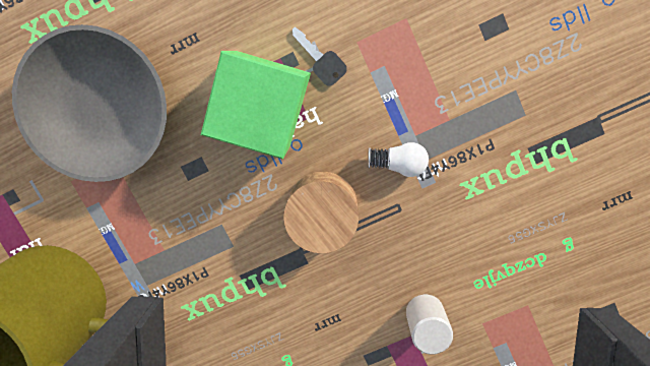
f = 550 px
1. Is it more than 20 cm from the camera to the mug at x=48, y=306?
yes
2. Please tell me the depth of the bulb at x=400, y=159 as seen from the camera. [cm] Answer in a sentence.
It's roughly 36.1 cm from the lens.
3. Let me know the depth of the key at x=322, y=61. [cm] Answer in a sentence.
It's 36.4 cm away.
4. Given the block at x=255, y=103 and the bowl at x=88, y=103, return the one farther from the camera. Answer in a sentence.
It's the bowl.
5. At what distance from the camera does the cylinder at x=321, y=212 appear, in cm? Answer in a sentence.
It's about 36.0 cm away.
